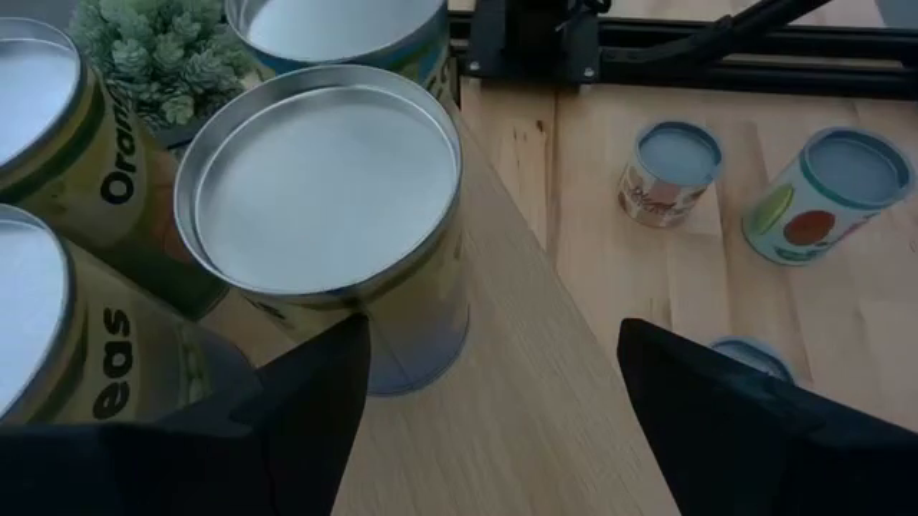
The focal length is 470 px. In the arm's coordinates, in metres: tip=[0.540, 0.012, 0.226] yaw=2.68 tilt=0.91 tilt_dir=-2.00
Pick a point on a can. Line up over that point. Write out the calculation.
Can: pixel (846, 178)
Spot straight below the gripper: (499, 423)
Offset right in the picture ≈ 0.238 m
Offset up in the picture ≈ 0.165 m
Picture right, in the arm's axes = (cos(yaw), sin(yaw)) = (cos(2.68), sin(2.68)) = (-0.895, 0.445)
Picture up, in the arm's axes = (-sin(yaw), cos(yaw)) = (-0.445, -0.895)
Move = offset right × picture right + offset up × picture up = 0.238 × (-0.895, 0.445) + 0.165 × (-0.445, -0.895) = (-0.286, -0.042) m
New position = tip + move = (0.540, 0.012) + (-0.286, -0.042) = (0.254, -0.030) m
Length of the move = √((-0.286)² + (-0.042)²) = 0.289 m
Lined up already (within 0.02 m)? 0.289 ≥ 0.02, so no
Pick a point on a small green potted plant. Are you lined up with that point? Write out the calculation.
Small green potted plant: pixel (161, 45)
Spot straight below the gripper: (499, 423)
Offset right in the picture ≈ -0.228 m
Offset up in the picture ≈ 0.266 m
Picture right, in the arm's axes = (cos(yaw), sin(yaw)) = (cos(2.68), sin(2.68)) = (-0.895, 0.445)
Picture up, in the arm's axes = (-sin(yaw), cos(yaw)) = (-0.445, -0.895)
Move = offset right × picture right + offset up × picture up = -0.228 × (-0.895, 0.445) + 0.266 × (-0.445, -0.895) = (0.086, -0.340) m
New position = tip + move = (0.540, 0.012) + (0.086, -0.340) = (0.626, -0.328) m
Length of the move = √(0.086² + (-0.340)²) = 0.351 m
Lined up (within 0.02 m)? 0.351 ≥ 0.02, so no
